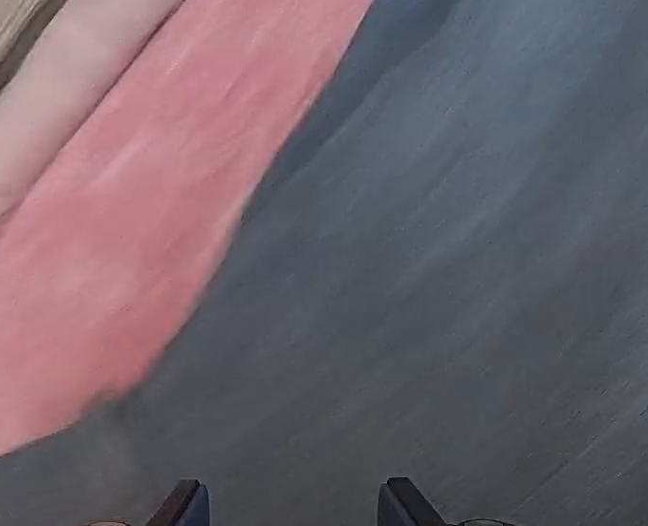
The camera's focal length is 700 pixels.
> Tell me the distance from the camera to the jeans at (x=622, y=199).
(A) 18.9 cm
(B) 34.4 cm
(A)
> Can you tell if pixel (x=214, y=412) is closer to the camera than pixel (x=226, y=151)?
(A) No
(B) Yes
(B)
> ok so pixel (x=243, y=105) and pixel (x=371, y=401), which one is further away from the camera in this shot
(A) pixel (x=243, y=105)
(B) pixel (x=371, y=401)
(A)
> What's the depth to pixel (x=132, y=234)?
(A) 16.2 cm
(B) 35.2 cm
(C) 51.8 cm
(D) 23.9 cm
(C)
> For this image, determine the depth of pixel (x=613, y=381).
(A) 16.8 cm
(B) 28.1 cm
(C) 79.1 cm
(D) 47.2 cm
(A)
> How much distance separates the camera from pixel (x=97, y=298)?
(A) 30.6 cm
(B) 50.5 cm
(B)
